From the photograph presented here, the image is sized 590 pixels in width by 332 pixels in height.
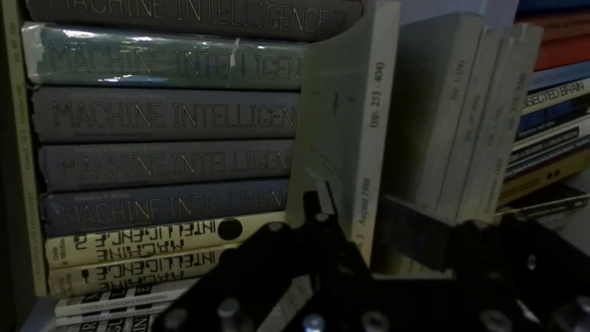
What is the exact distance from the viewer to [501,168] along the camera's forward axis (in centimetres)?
15.1

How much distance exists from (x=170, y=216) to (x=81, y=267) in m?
0.09

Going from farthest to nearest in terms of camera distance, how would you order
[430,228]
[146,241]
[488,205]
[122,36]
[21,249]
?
[21,249] → [146,241] → [122,36] → [488,205] → [430,228]

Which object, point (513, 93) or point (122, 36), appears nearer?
point (513, 93)

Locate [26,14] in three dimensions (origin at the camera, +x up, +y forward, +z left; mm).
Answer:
(106, 221, 185)

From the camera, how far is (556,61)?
0.38 metres

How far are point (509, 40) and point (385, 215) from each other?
0.297 ft

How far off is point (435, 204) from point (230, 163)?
18.6cm

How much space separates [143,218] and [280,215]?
0.414ft

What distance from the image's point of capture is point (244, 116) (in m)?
0.28

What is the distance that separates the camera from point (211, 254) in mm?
305

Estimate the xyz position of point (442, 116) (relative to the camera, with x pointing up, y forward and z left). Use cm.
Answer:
(2.1, 13.8, -6.6)

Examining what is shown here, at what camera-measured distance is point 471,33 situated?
0.428ft

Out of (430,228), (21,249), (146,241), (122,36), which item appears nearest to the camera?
(430,228)

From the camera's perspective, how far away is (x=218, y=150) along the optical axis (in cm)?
28.0

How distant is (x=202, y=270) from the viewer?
0.31 metres

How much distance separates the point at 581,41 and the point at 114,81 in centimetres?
51.6

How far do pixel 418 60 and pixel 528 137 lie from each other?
34.0cm

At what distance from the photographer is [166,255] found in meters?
0.29

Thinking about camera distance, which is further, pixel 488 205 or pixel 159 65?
pixel 159 65

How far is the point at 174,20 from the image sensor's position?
0.803 feet

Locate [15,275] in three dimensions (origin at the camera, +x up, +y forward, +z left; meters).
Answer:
(-0.143, 0.411, 0.358)

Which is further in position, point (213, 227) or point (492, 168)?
point (213, 227)
